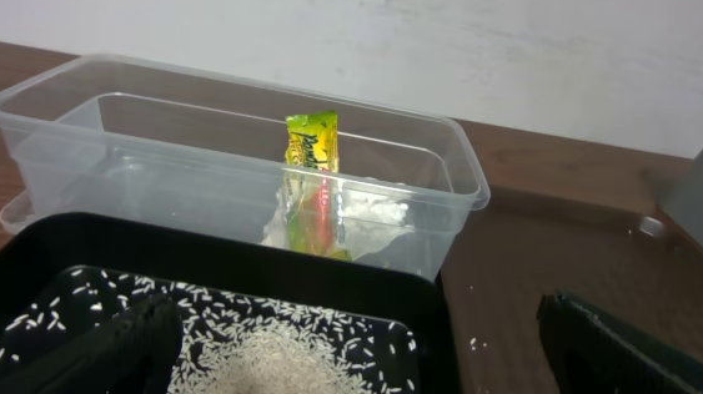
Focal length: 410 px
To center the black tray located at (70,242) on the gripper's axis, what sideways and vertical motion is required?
Left by 188 millimetres and down by 86 millimetres.
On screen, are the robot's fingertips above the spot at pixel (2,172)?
No.
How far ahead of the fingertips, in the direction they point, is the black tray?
144 millimetres.
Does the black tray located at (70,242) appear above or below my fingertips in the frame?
Above.
